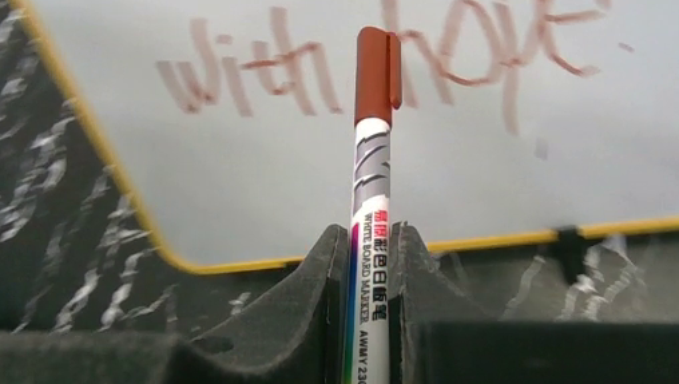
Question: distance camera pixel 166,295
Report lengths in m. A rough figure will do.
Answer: 0.43 meters

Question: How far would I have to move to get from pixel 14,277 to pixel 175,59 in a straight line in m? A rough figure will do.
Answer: 0.29 meters

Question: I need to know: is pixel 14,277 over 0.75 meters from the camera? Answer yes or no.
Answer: No

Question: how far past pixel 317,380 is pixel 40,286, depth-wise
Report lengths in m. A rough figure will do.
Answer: 0.40 meters

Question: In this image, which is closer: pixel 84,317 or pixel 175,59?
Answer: Pixel 175,59

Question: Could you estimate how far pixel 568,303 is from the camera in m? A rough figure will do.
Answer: 0.32 meters

